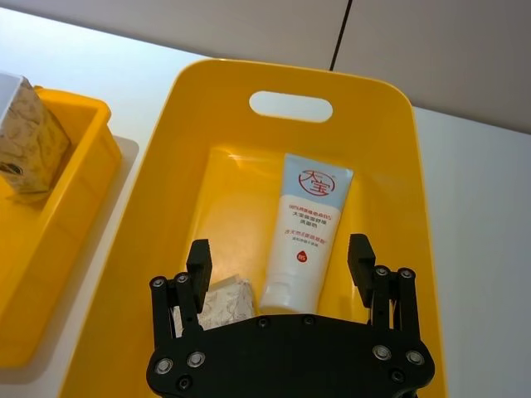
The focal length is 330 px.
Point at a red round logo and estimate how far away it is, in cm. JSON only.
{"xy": [317, 183], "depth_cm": 34.8}
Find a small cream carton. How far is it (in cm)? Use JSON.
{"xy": [222, 303], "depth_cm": 28.7}
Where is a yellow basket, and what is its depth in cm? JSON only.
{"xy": [290, 70], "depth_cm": 26.7}
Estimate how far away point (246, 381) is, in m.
0.098
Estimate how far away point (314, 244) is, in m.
0.315
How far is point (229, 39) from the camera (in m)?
0.416
